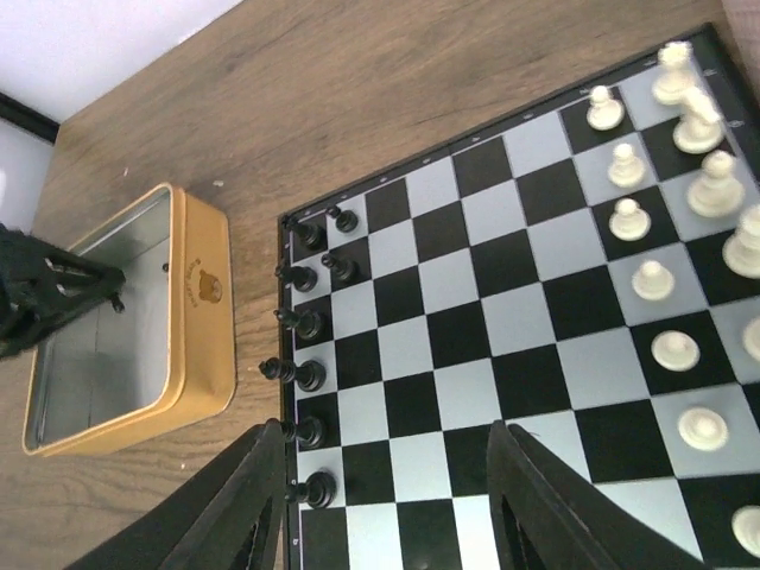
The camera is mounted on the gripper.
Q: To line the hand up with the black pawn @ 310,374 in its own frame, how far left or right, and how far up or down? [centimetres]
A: Go 4.4 centimetres left and 9.4 centimetres down.
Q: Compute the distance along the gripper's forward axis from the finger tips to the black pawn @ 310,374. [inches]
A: About 6.1 inches along the axis.
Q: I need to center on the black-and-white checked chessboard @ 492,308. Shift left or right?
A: Pretty sure it's right.
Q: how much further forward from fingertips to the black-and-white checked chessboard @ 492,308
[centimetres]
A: About 14.3 centimetres, forward only.
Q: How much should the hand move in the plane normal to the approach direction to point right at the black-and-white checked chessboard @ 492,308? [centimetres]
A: It's 5.6 centimetres right and 4.2 centimetres down.
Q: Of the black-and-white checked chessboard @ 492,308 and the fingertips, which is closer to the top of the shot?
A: The black-and-white checked chessboard @ 492,308 is nearer the top of the shot than the fingertips.
